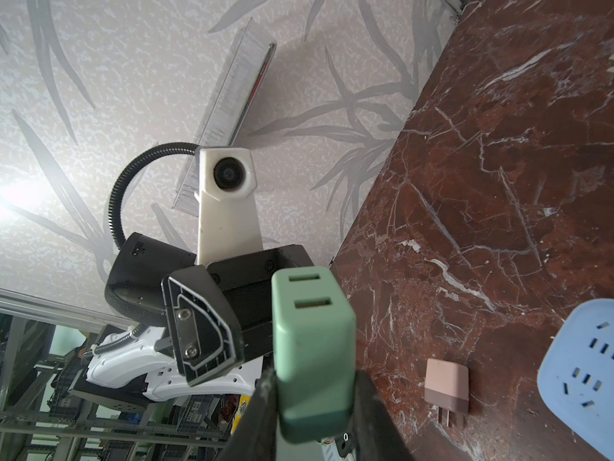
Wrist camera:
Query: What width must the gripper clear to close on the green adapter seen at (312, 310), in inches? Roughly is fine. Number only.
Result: 1
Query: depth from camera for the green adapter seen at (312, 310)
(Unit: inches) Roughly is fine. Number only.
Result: 3
